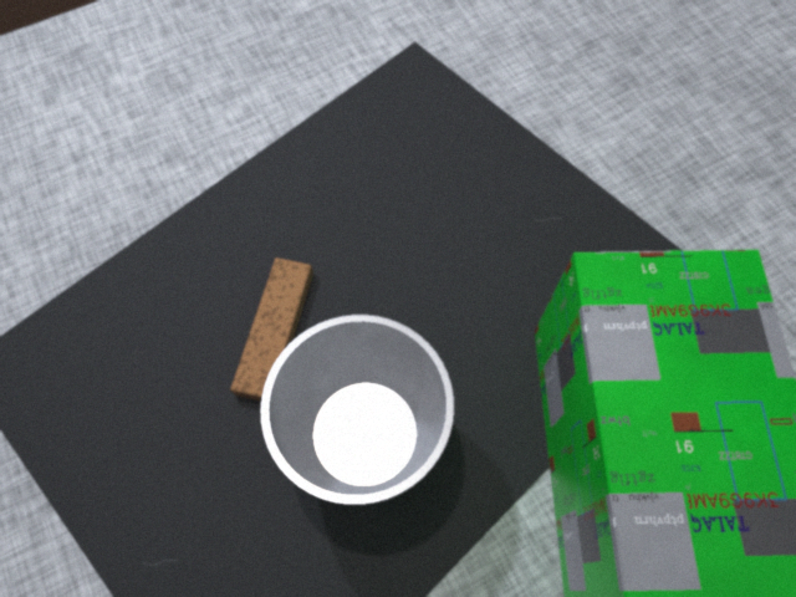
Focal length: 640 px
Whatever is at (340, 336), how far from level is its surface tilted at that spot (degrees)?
83 degrees.
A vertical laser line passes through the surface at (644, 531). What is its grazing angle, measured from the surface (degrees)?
90 degrees.
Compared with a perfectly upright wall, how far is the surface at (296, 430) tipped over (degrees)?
16 degrees.
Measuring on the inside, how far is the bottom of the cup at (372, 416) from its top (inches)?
2.4 inches.
